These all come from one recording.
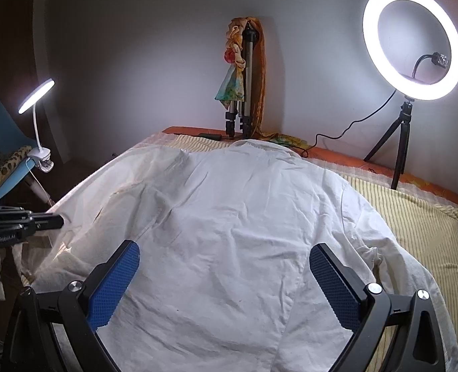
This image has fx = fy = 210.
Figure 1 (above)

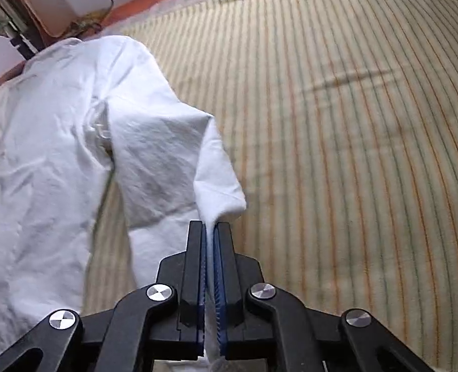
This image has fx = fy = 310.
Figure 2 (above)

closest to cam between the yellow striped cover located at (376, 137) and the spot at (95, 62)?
The yellow striped cover located at (376, 137).
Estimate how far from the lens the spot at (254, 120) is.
About 22.7 cm.
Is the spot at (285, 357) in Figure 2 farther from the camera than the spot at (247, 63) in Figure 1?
No.
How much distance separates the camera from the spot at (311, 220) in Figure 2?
About 17.7 cm.
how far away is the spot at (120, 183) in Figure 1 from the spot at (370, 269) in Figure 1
About 47.8 cm.
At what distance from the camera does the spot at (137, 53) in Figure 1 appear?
About 56.6 cm.
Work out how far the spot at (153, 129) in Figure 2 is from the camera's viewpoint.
About 20.9 cm.
